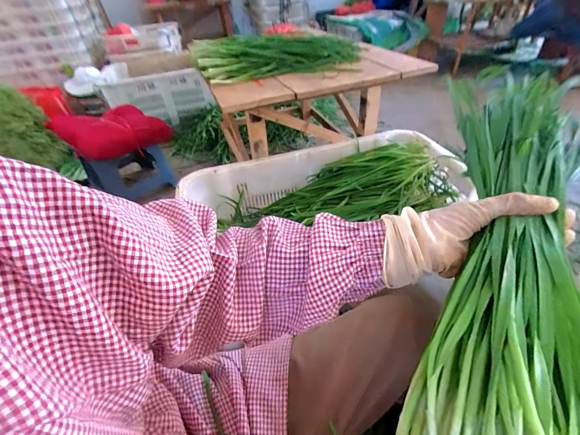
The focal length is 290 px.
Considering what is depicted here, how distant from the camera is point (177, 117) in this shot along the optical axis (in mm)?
1919

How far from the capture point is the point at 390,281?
26.3cm

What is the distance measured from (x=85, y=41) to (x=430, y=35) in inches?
94.99

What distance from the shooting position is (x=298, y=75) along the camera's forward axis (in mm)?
898

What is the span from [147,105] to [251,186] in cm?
143.7

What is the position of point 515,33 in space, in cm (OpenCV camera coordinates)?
(153.6, -125.4, 199.2)

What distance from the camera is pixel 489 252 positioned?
0.777 feet

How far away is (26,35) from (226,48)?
191.7 cm

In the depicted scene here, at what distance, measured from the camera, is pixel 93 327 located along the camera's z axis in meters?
0.174

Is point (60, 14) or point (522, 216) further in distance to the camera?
point (60, 14)

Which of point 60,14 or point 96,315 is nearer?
point 96,315

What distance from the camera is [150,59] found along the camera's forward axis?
2.115 meters

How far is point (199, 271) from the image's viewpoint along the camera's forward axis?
21.2cm

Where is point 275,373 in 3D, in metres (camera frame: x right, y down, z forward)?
(-0.018, 0.191, 0.358)

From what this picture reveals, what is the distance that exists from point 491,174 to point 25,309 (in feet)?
1.261

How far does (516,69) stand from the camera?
2184 mm

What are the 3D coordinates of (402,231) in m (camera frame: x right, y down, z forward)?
(0.101, 0.013, 0.261)

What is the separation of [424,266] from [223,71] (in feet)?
2.970

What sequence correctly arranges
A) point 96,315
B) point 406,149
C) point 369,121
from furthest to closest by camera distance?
1. point 369,121
2. point 406,149
3. point 96,315

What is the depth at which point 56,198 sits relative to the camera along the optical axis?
6.66 inches

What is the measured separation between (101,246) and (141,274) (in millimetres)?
32

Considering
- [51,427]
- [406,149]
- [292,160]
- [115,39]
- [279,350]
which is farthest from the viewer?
[115,39]

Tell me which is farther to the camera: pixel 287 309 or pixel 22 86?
pixel 22 86
